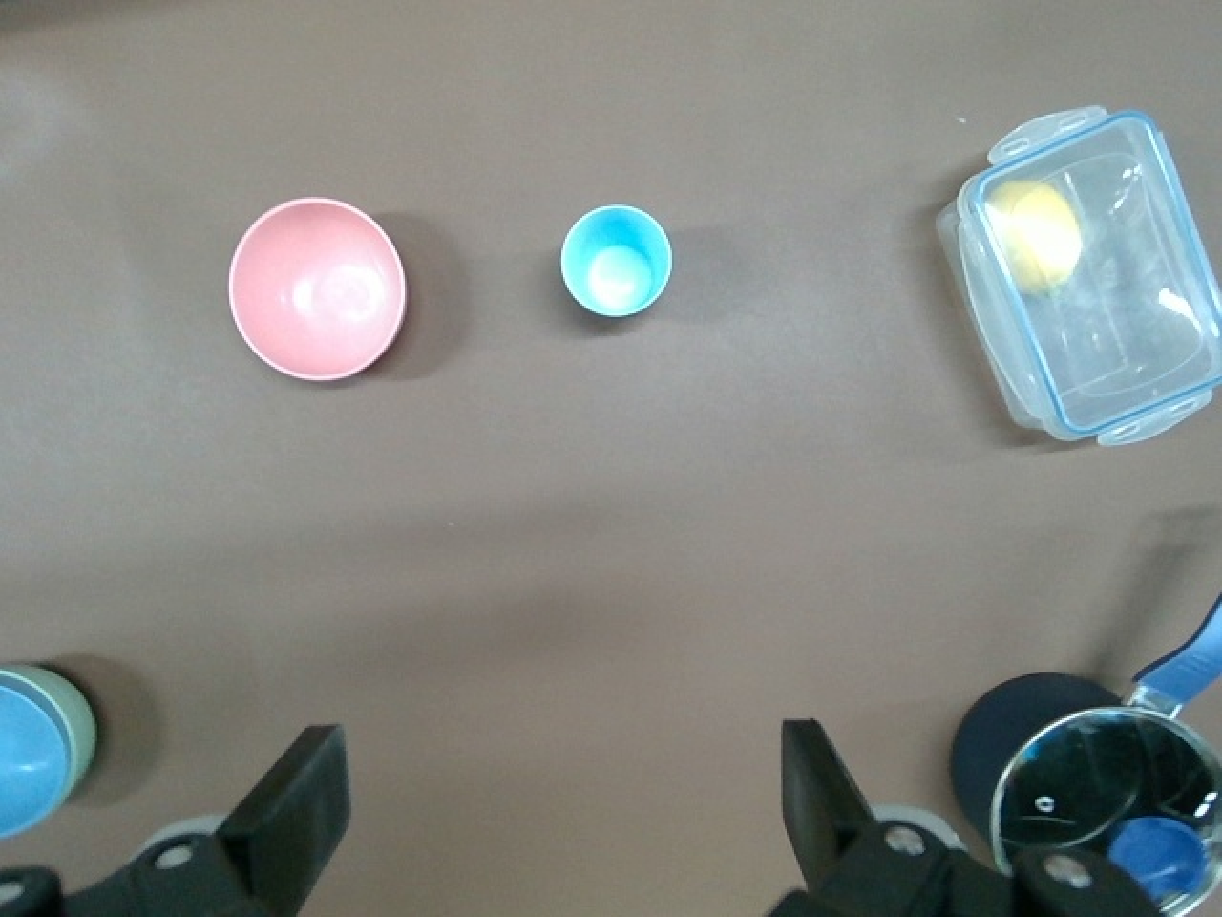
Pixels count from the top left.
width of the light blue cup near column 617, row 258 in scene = 82 mm
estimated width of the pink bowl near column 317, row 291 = 135 mm
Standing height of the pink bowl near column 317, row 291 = 30 mm
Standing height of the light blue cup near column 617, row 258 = 33 mm
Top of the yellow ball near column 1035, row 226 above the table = 36 mm
